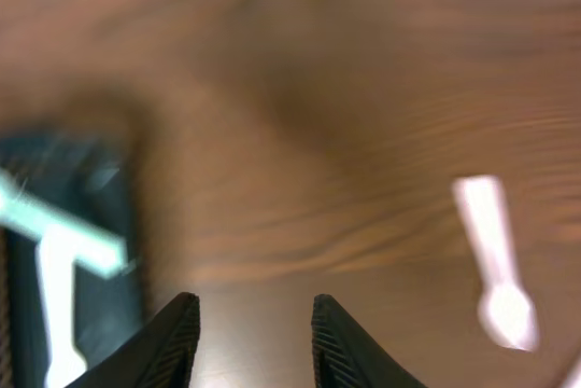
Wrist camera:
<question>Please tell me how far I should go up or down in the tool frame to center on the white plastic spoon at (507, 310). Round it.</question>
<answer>In the gripper's frame, the vertical correction needed to align with the white plastic spoon at (507, 310) is 16 cm down.</answer>
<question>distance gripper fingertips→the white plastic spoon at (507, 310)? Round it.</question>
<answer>Measured at the fingertips, my distance to the white plastic spoon at (507, 310) is 34 cm.</answer>
